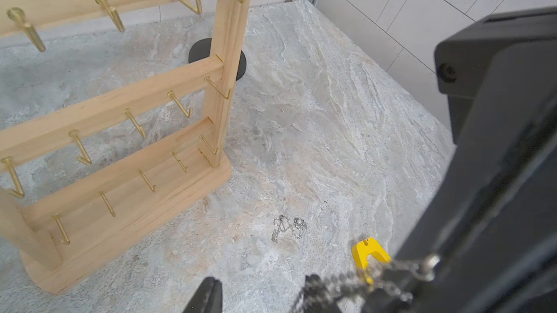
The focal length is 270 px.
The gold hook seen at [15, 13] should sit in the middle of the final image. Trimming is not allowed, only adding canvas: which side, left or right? left
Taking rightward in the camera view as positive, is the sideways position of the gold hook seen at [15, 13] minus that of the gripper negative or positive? negative
